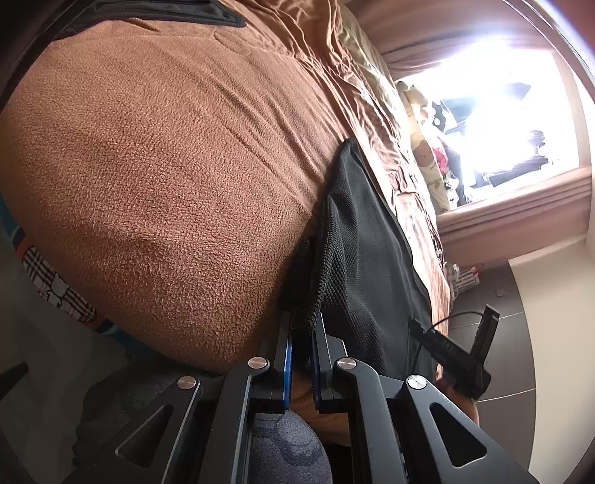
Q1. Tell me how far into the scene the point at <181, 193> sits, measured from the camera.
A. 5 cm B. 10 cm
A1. B. 10 cm

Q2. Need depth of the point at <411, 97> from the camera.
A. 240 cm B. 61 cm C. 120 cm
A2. C. 120 cm

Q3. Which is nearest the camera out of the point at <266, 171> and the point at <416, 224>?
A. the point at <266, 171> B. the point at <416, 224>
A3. A. the point at <266, 171>

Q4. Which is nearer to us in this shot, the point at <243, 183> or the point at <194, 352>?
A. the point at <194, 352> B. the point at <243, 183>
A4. A. the point at <194, 352>

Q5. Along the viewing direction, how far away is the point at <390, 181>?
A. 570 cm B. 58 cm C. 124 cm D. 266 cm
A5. B. 58 cm

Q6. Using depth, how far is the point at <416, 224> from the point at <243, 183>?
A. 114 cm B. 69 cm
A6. B. 69 cm

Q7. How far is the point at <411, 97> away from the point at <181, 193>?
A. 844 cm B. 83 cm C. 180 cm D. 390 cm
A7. C. 180 cm

